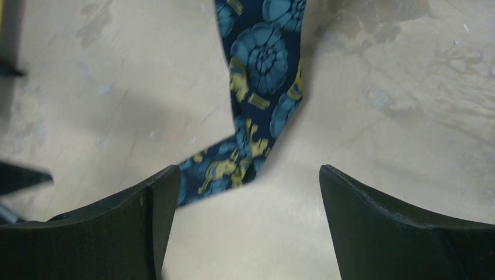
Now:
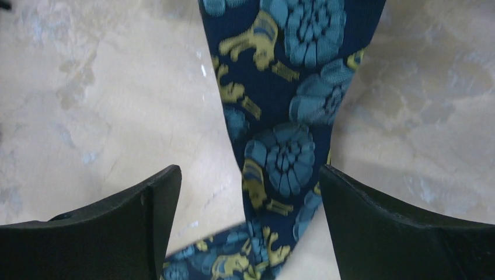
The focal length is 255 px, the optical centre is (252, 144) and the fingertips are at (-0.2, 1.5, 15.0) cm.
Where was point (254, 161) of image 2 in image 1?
[238, 60]
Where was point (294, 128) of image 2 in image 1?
[269, 30]
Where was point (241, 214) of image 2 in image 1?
[231, 127]
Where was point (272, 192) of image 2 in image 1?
[253, 88]
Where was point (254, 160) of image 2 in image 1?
[239, 59]
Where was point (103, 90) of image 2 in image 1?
[118, 29]
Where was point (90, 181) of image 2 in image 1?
[104, 109]
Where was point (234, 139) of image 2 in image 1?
[222, 35]
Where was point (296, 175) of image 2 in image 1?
[272, 79]
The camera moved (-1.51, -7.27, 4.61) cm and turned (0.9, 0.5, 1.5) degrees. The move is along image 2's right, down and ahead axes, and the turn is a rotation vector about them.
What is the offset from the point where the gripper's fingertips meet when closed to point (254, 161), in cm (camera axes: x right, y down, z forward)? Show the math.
In image 1: (238, 60)
Lens distortion: small
Corrected for the turn = (238, 60) rotated by (-0.9, -0.5, -1.5) degrees = (234, 65)
Disparity in y = 65 − 161 = -96 px
Pixels from centre = 65 − 144 = -79 px
Depth = (focal length × move down − pixels from centre × move ahead) / disparity = (255 × (-7.27) − (-79) × 4.61) / (-96) = (-1853.85 − (-364.19)) / (-96) = -1489.66 / (-96) = 15.5 cm
Right of the camera = (x − centre x) × depth / focal length = (254 − 252) × 15.5 / 255 = 0.1 cm
Down from the camera = (y − centre y) × depth / focal length = (161 − 144) × 15.5 / 255 = 1.0 cm
Offset = (right, down, depth) − fingertips = (0.1, 1.0, 15.5) − (-0.2, 1.5, 15.0) = (0.3, -0.5, 0.5) cm
Would the fingertips close on that exact spot? maybe
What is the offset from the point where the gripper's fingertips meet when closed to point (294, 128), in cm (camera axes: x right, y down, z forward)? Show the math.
In image 1: (269, 30)
Lens distortion: small
Corrected for the turn = (269, 30) rotated by (-0.9, -0.5, -1.5) degrees = (264, 34)
Disparity in y = 34 − 128 = -94 px
Pixels from centre = 34 − 144 = -110 px
Depth = (focal length × move down − pixels from centre × move ahead) / disparity = (255 × (-7.27) − (-110) × 4.61) / (-94) = (-1853.85 − (-507.1)) / (-94) = -1346.75 / (-94) = 14.3 cm
Right of the camera = (x − centre x) × depth / focal length = (294 − 252) × 14.3 / 255 = 2.4 cm
Down from the camera = (y − centre y) × depth / focal length = (128 − 144) × 14.3 / 255 = -0.9 cm
Offset = (right, down, depth) − fingertips = (2.4, -0.9, 14.3) − (-0.2, 1.5, 15.0) = (2.6, -2.4, -0.7) cm
Would the fingertips close on that exact spot? no
